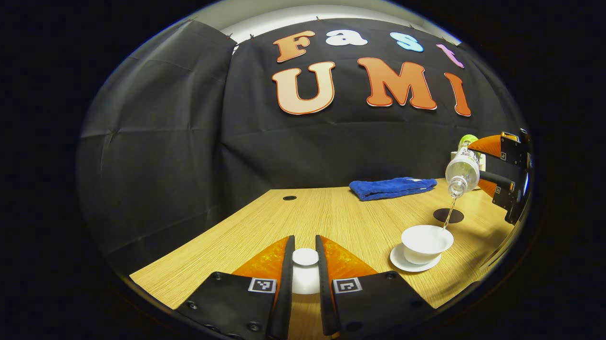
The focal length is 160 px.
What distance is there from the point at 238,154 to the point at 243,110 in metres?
0.277

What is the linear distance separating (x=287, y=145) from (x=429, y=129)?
71.1 centimetres

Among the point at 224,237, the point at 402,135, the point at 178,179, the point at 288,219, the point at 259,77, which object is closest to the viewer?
the point at 224,237

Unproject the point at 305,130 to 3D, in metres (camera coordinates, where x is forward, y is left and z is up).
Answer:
(0.688, -0.012, 0.208)

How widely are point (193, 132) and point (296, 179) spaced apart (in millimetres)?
583

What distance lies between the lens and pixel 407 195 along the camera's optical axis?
487 mm

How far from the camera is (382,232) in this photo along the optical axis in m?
0.293

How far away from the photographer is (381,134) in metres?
0.613

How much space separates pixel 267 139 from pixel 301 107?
0.243m

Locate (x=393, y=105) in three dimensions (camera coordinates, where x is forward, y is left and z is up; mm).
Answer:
(557, -418, 345)

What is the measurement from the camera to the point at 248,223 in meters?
0.393

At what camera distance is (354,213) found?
16.99 inches

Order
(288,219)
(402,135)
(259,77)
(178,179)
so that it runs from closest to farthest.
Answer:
(288,219) < (178,179) < (402,135) < (259,77)

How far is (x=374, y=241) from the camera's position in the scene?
264 mm

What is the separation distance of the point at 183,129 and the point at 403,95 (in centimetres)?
103.0

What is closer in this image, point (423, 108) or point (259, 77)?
point (423, 108)

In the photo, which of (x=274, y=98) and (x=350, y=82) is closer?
(x=350, y=82)

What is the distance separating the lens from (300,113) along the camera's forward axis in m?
0.683

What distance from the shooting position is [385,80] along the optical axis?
1.728 feet

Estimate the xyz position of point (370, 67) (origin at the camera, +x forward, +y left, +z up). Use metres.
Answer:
(0.526, -0.328, 0.571)

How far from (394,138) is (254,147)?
688 mm

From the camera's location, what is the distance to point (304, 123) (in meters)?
0.681
